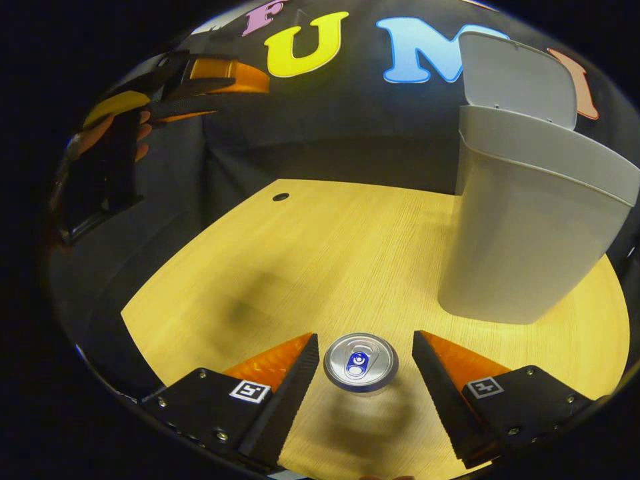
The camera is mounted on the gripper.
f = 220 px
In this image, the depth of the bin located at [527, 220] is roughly 11.9 cm.
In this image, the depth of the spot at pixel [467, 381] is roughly 6.1 cm.
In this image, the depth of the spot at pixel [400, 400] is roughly 17.9 cm.
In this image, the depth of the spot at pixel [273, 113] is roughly 56.7 cm.
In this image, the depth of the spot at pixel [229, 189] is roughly 84.8 cm.
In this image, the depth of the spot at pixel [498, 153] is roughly 10.7 cm.
